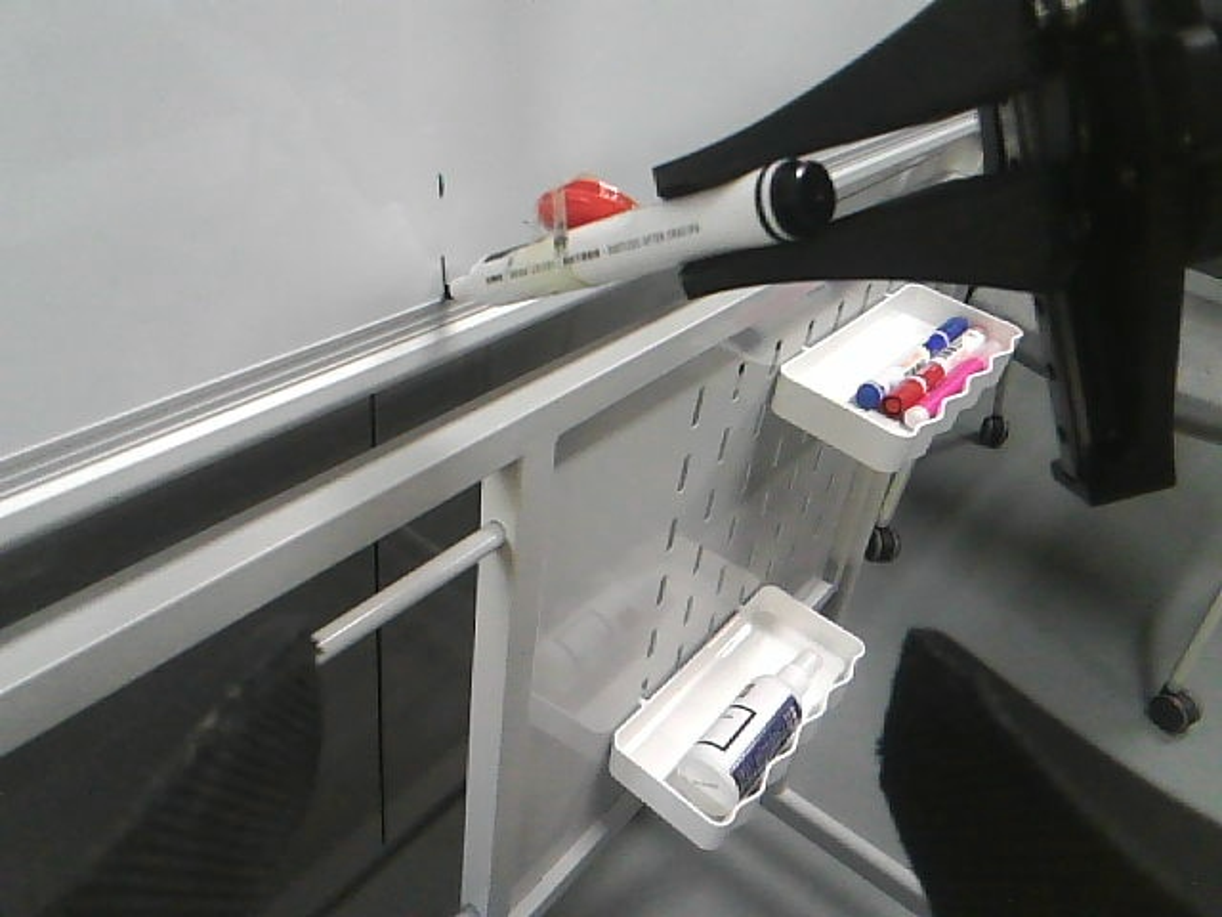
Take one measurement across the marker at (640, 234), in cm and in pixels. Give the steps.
True size ≈ 1.5 cm
Opposite edges: (635, 208), (649, 271)
Size in pixels = √((649 − 635)² + (271 − 208)²) = 65 px
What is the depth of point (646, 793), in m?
0.571
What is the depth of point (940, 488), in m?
1.751
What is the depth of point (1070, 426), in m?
0.207
